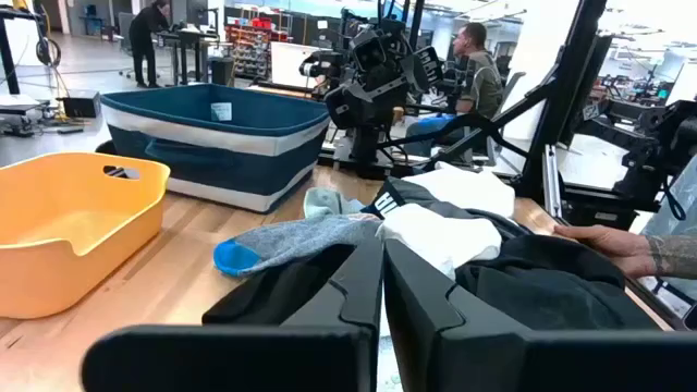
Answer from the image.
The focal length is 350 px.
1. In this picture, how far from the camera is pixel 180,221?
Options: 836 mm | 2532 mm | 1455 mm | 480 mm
480 mm
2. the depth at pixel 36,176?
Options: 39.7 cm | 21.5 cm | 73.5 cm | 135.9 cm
39.7 cm
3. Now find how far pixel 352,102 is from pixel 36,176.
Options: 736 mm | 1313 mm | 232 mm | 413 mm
413 mm
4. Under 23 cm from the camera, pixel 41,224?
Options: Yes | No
No
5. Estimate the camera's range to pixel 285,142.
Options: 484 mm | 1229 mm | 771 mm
484 mm
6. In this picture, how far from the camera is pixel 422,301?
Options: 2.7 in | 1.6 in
2.7 in
